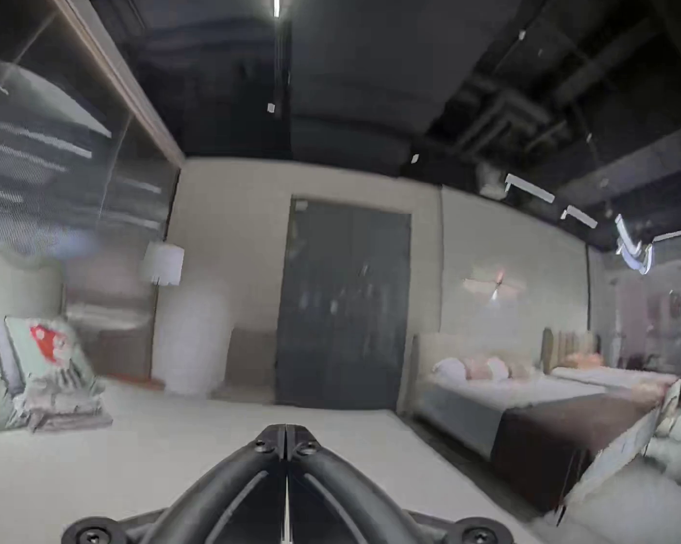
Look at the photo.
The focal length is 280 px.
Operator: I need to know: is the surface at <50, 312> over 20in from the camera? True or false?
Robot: true
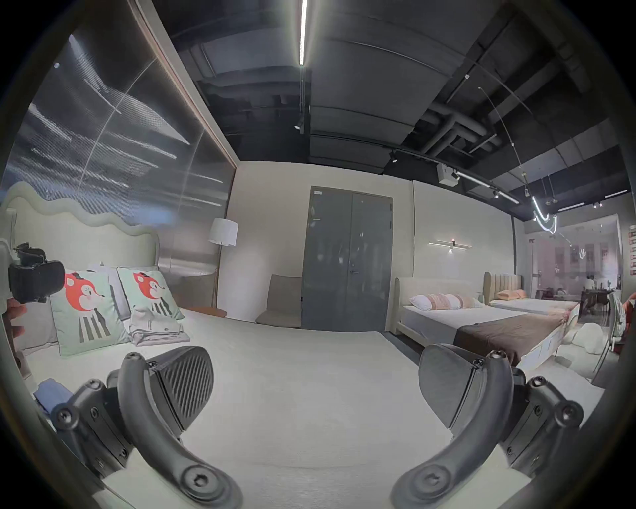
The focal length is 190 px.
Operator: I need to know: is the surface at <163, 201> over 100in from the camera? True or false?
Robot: false
